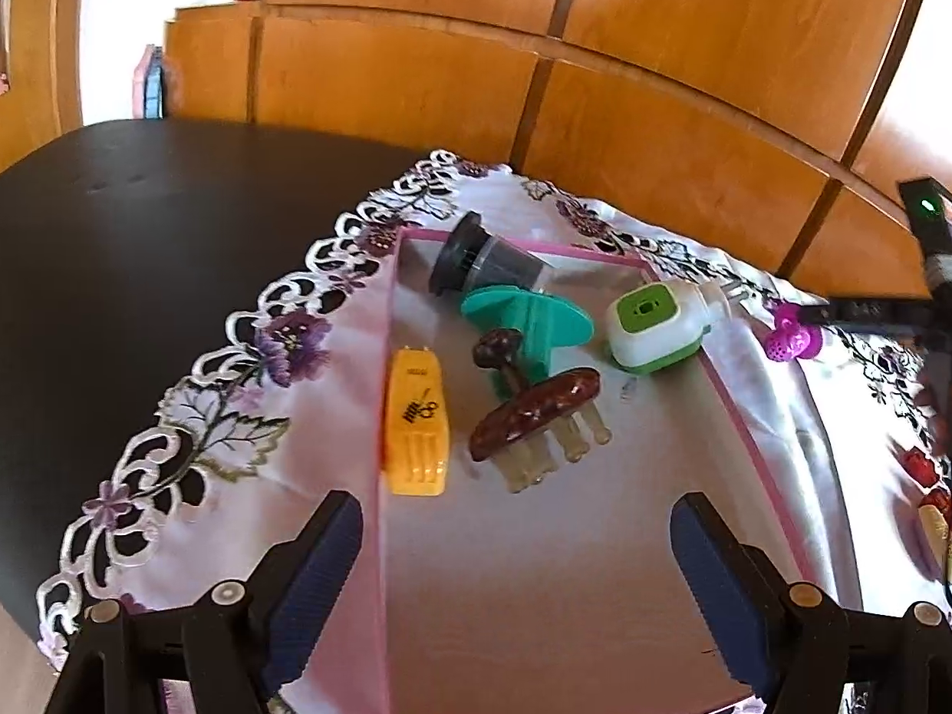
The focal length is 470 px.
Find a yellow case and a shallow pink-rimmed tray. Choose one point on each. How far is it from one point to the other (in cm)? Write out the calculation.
Yellow case: at (418, 428), depth ≈ 18.9 cm
Shallow pink-rimmed tray: at (541, 626), depth ≈ 17.0 cm
Difference in the image plane ≈ 9.3 cm
Depth difference = 18.9 - 17.0 = 1.9 cm
Total distance = √(difference in the image plane² + depth difference²) = √(9.3² + 1.9²) = 9.5 cm
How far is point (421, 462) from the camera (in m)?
0.184
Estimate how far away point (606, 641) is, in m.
0.170
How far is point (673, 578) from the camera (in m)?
0.197
